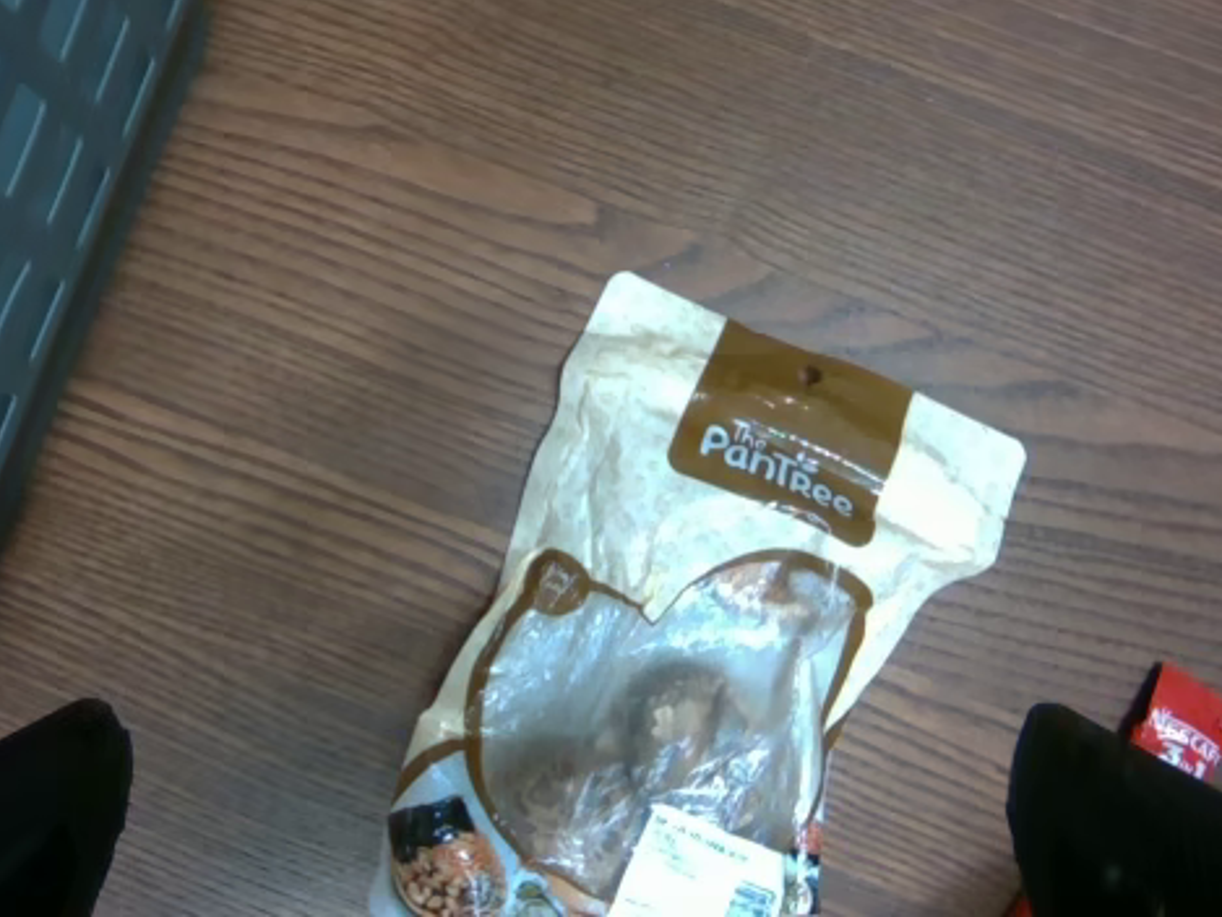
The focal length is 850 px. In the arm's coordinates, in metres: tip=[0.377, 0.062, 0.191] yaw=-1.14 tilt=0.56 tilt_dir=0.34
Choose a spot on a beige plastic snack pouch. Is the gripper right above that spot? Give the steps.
Beige plastic snack pouch: at (762, 496)
Spot straight below the gripper: (525, 610)
Error right in the image ≈ 0.073 m
Error up in the image ≈ 0.038 m
Image right, in the arm's axes = (cos(yaw), sin(yaw)) = (cos(-1.14), sin(-1.14)) = (0.418, -0.909)
Image up, in the arm's axes = (-sin(yaw), cos(yaw)) = (0.909, 0.418)
Move = error right × image right + error up × image up = 0.073 × (0.418, -0.909) + 0.038 × (0.909, 0.418) = (0.065, -0.050) m
Goal = tip + move = (0.377, 0.062) + (0.065, -0.050) = (0.442, 0.012) m
Distance to move = √(0.065² + (-0.050)²) = 0.082 m
Lined up (within 0.02 m)? 0.082 ≥ 0.02, so no
